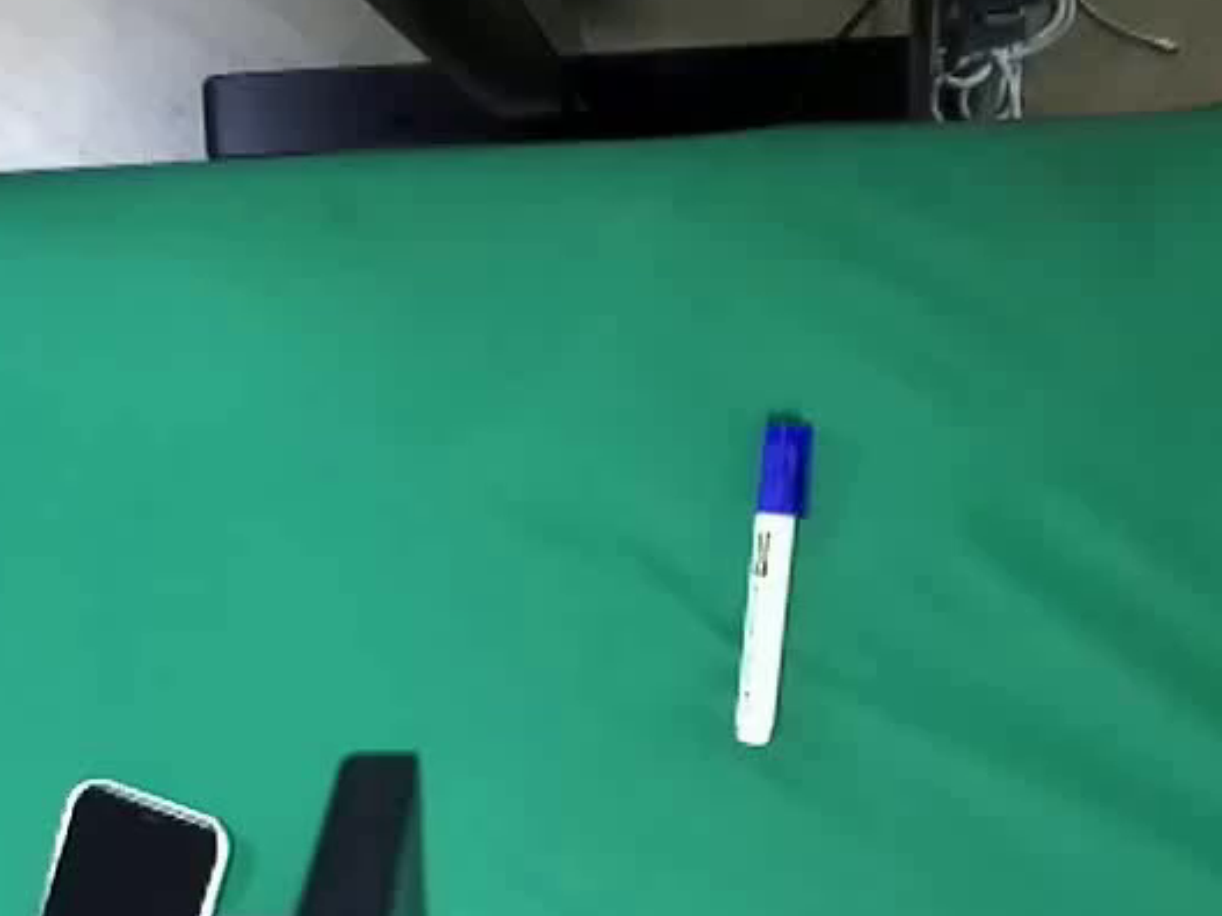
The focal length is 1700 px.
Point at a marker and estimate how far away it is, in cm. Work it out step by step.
Location: (782, 464)
Opposite edges: (755, 746), (790, 418)
Apparent span = sqrt((790 - 755)^2 + (746 - 418)^2) = 330 px
Physical span ≈ 13.6 cm
Distance from the camera = focal length * physical span / apparent span = 1700 * 13.6 / 330 = 70.1 cm
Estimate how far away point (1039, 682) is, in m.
0.698
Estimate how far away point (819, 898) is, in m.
0.722
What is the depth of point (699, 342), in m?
0.694
